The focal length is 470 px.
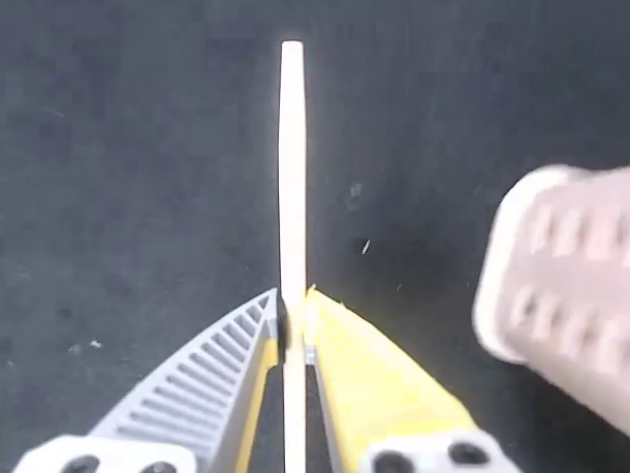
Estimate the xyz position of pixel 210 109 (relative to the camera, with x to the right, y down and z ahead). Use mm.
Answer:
(-39, -47, 174)

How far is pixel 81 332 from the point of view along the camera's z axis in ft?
0.594

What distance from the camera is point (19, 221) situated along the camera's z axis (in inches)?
6.93

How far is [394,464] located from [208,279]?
4.74 inches

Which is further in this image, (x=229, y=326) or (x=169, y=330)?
(x=169, y=330)

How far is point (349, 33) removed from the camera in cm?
17.2

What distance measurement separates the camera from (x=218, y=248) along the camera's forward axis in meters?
0.180

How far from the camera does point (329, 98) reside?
0.573 feet

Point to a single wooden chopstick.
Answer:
[291,165]

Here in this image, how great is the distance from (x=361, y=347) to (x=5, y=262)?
0.147m

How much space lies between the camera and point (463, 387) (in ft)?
0.617

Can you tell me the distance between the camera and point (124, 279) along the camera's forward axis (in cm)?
18.0

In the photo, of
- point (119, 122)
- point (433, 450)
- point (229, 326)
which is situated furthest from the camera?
point (119, 122)

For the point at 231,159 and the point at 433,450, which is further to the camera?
the point at 231,159

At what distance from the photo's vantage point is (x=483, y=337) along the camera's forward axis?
184 mm

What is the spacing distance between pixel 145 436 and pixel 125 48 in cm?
14.2

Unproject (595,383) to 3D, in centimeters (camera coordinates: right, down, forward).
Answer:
(7.2, 3.8, 12.2)

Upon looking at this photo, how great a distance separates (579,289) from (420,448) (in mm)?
82
